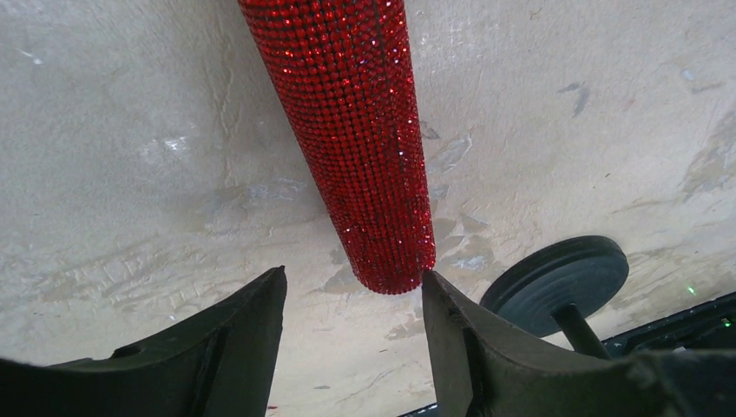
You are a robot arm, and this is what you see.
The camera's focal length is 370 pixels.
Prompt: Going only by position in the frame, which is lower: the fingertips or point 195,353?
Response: point 195,353

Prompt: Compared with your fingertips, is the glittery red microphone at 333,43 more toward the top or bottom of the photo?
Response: top

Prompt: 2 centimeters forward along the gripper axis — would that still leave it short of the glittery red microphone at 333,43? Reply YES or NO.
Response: NO

